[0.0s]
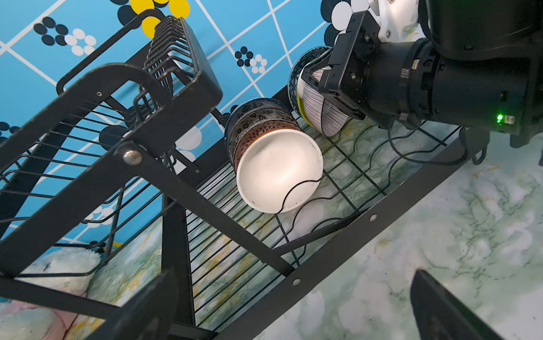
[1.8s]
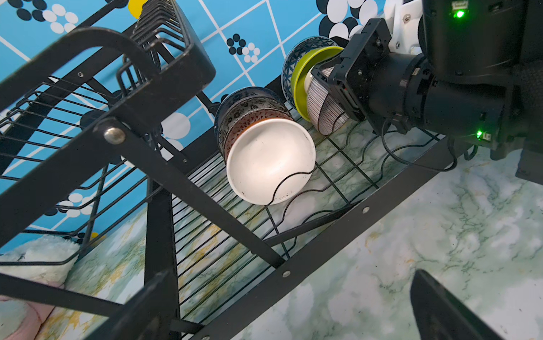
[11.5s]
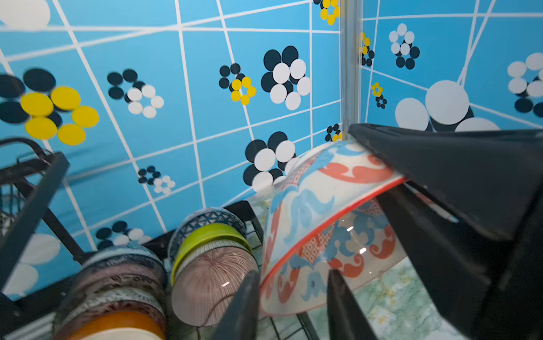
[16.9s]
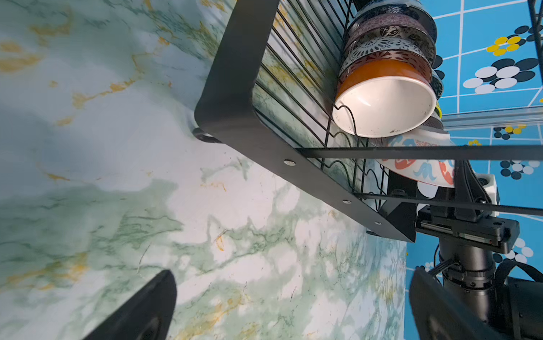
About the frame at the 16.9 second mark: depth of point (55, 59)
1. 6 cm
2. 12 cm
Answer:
2.
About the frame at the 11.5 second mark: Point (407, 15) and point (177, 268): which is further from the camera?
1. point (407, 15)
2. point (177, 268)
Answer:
1.
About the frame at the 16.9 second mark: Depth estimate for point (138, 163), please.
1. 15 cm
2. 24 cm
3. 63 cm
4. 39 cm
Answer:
1.
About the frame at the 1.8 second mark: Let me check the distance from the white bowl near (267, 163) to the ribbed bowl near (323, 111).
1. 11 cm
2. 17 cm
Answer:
1.
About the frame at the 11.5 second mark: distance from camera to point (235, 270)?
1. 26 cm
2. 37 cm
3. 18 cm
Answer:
2.
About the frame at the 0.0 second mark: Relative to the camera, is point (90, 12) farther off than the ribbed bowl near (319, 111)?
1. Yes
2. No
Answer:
1.
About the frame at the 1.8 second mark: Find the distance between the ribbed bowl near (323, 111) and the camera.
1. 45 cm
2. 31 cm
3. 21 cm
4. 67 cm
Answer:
2.
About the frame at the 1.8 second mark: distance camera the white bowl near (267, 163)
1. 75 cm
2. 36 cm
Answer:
2.
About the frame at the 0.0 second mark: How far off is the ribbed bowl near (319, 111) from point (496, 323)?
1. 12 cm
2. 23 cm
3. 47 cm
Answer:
2.
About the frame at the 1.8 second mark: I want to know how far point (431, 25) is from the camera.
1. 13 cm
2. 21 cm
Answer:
1.
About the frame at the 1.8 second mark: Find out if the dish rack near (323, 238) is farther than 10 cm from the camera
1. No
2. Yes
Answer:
2.
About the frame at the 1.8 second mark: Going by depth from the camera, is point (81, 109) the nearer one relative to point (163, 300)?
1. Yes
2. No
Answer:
2.
